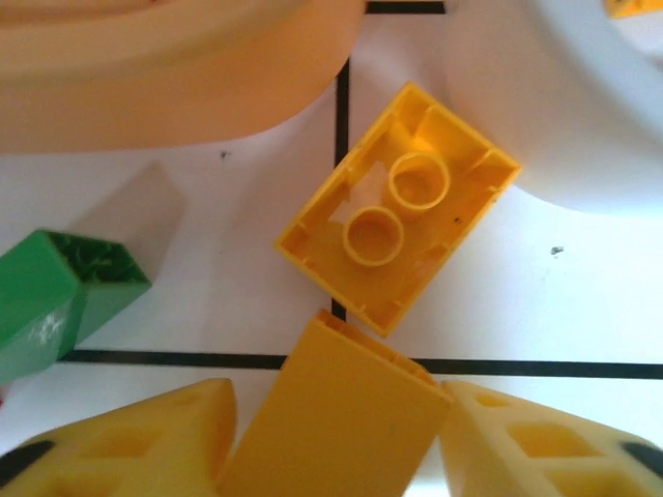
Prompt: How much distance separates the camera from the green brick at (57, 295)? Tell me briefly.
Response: Relative to the camera, the green brick at (57, 295) sits at a depth of 3.2 inches.

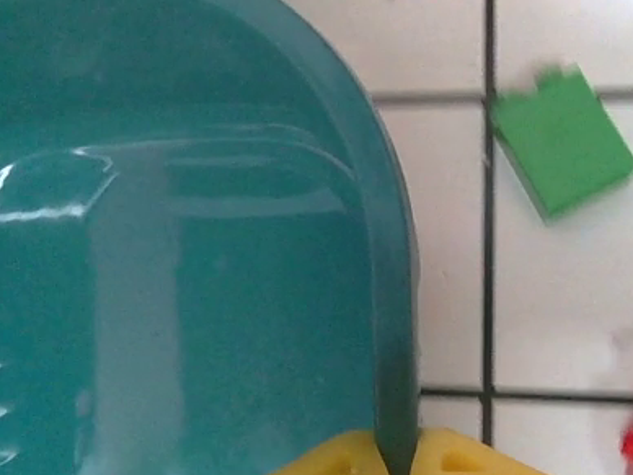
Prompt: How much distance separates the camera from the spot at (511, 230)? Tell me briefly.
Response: Relative to the camera, the spot at (511, 230) sits at a depth of 8.2 inches.

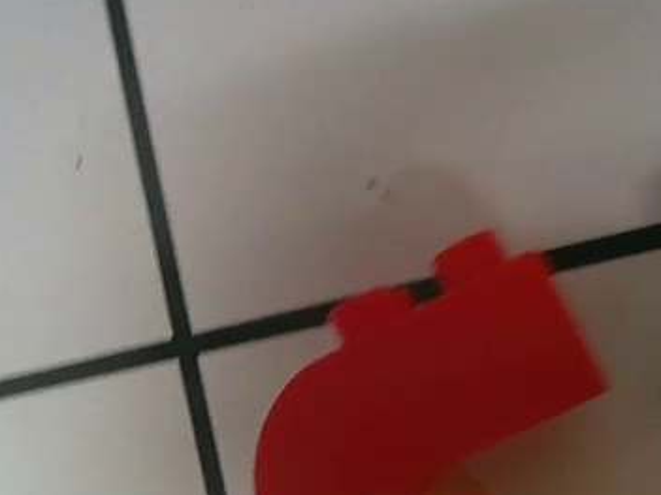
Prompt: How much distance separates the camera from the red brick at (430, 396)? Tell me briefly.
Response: Relative to the camera, the red brick at (430, 396) sits at a depth of 3.6 inches.

